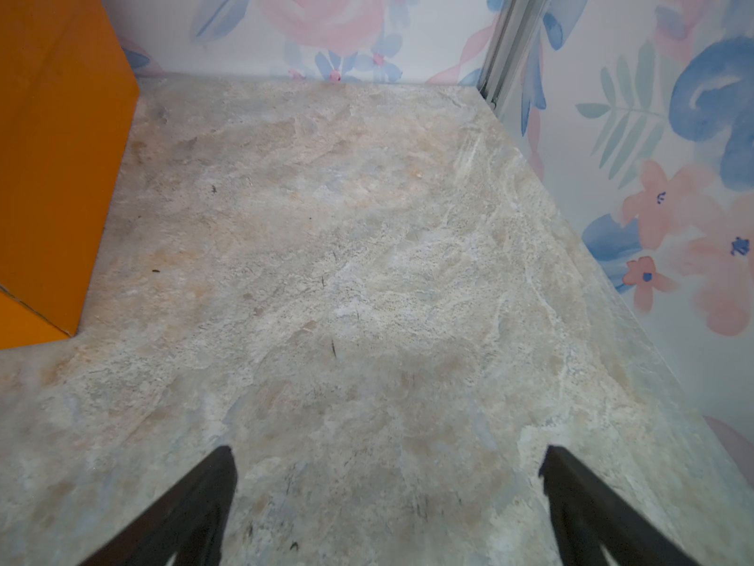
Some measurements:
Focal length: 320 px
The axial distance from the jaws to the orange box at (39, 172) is 111 mm.
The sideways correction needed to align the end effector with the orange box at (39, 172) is 192 mm left.
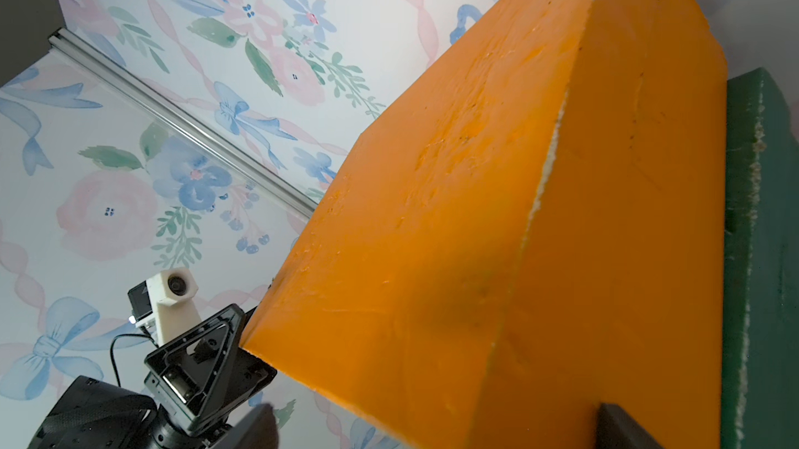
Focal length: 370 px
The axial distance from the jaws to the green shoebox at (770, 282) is 77 mm.
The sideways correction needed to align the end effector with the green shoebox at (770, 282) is 148 mm right.
